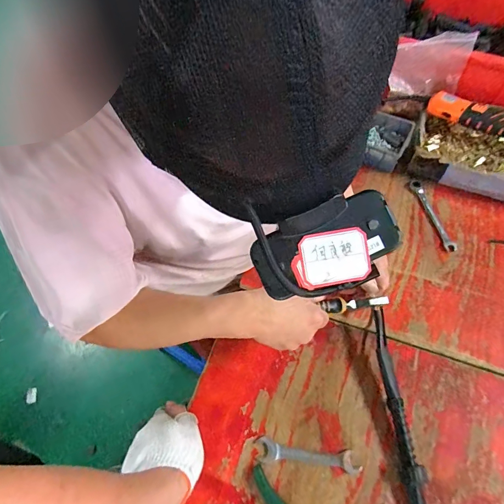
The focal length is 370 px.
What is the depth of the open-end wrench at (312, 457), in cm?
48.4
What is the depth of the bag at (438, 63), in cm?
68.3
